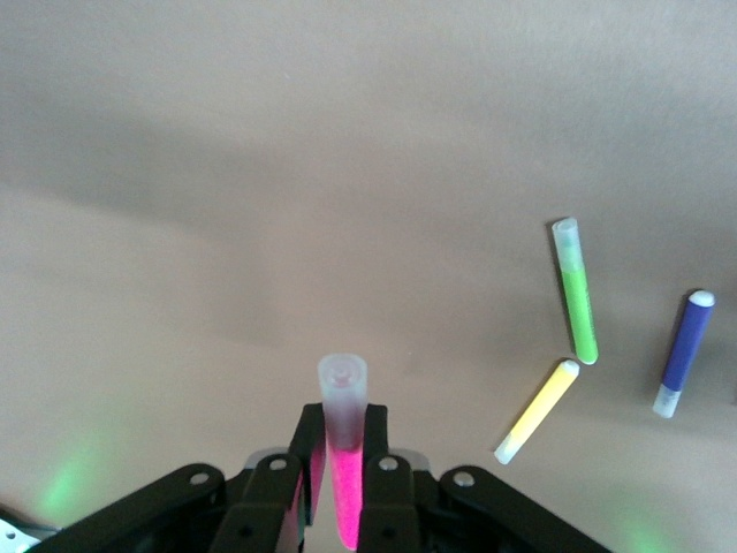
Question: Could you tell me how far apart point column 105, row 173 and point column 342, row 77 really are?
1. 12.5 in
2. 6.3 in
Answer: 2

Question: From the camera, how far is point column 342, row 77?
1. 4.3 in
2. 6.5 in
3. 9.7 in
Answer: 3

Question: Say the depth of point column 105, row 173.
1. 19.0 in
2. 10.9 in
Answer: 2

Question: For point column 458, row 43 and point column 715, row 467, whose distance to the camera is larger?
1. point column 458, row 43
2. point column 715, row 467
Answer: 2

